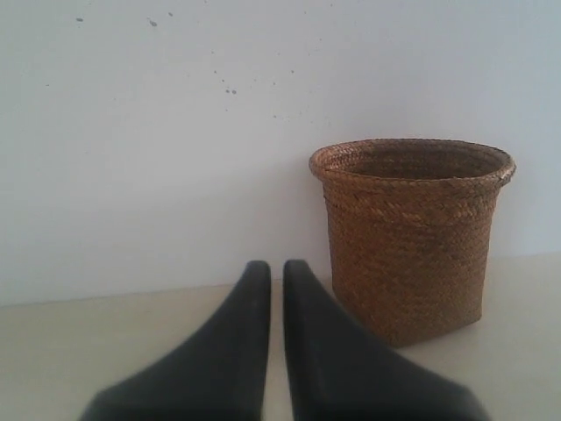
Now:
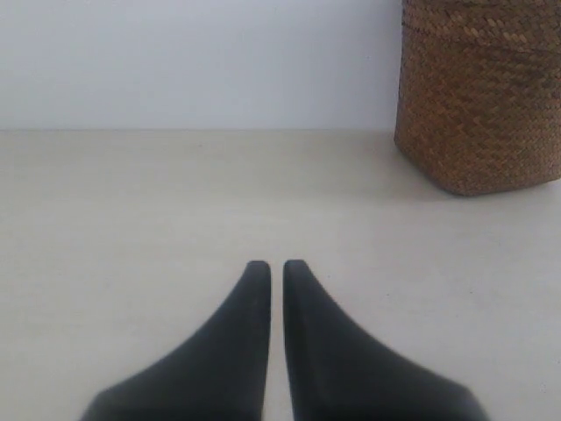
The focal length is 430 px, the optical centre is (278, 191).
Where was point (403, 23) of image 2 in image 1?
[325, 197]
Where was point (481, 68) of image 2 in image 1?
[390, 239]
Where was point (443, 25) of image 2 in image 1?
[355, 205]
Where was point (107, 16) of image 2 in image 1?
[59, 200]
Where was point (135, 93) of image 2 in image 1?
[83, 265]
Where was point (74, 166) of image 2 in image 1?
[18, 350]
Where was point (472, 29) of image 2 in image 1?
[378, 210]
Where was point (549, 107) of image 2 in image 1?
[452, 266]
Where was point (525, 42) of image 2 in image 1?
[420, 219]
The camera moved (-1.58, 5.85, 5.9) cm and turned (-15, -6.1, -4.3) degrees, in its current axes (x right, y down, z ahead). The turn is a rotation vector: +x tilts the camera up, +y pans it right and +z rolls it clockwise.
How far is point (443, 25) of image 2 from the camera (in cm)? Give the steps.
In image 1: (355, 205)
Lens distortion: small
Corrected for the turn = (355, 205) rotated by (15, 6.1, 4.3) degrees = (409, 97)
Disparity in y = 97 - 25 = 72 px
Pixels from centre = 97 - 191 = -94 px
Depth = (focal length × move down - pixels from centre × move ahead) / disparity = (430 × 5.85 - (-94) × 5.9) / 72 = (2515.5 - (-554.6)) / 72 = 3070.1 / 72 = 42.6 cm
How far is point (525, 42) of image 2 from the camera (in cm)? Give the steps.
In image 1: (420, 219)
Lens distortion: small
Corrected for the turn = (420, 219) rotated by (15, 6.1, 4.3) degrees = (477, 117)
Disparity in y = 117 - 42 = 75 px
Pixels from centre = 117 - 191 = -74 px
Depth = (focal length × move down - pixels from centre × move ahead) / disparity = (430 × 5.85 - (-74) × 5.9) / 75 = (2515.5 - (-436.6)) / 75 = 2952.1 / 75 = 39.4 cm
